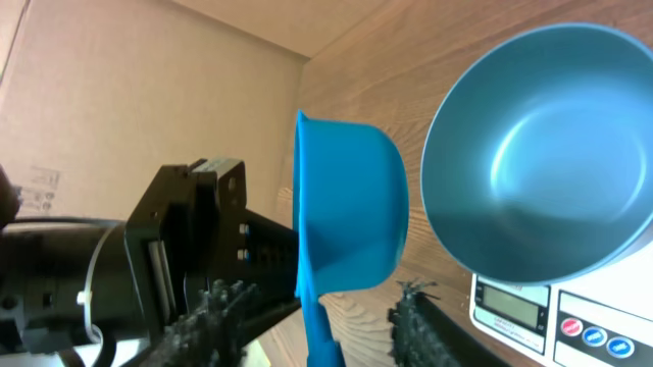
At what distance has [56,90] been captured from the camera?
2.273 ft

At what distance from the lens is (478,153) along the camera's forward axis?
0.970 feet

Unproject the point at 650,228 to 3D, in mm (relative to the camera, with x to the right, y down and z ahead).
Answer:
(151, 22, 152)

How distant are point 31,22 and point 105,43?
0.127 meters

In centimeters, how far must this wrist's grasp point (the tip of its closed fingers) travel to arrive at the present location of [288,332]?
69.1

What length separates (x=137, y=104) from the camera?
766 mm

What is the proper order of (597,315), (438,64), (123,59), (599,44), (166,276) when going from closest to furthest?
(166,276) → (599,44) → (597,315) → (438,64) → (123,59)

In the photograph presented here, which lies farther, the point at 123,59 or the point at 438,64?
the point at 123,59

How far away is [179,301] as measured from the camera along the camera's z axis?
0.144 meters

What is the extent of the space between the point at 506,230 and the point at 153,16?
85.6 cm

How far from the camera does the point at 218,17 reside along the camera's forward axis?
0.826 metres

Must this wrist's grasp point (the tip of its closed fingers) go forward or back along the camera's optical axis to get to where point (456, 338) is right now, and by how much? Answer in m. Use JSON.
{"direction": "back", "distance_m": 0.031}

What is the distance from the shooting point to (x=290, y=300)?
0.166 meters

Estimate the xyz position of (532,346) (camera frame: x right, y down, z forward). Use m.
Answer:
(0.168, 0.133, 0.265)

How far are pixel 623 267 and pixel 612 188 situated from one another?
0.174 feet

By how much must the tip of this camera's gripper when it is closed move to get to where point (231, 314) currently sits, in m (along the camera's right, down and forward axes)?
(-0.022, -0.003, -0.015)

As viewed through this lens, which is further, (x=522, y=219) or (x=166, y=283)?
(x=522, y=219)

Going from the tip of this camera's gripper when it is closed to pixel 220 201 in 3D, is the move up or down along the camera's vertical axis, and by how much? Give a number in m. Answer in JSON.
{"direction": "up", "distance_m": 0.024}

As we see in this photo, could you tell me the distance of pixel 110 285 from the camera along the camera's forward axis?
140 millimetres

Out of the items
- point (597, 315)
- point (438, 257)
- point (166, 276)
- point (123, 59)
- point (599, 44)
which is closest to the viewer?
point (166, 276)

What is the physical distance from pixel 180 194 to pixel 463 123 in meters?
0.238

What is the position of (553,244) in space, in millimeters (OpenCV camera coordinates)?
(166, 45, 237)

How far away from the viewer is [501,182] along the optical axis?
0.289 m

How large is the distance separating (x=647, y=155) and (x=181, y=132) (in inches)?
32.90

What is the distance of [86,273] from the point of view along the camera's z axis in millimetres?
139

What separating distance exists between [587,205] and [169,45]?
0.862 m

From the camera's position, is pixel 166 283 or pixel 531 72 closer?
pixel 166 283
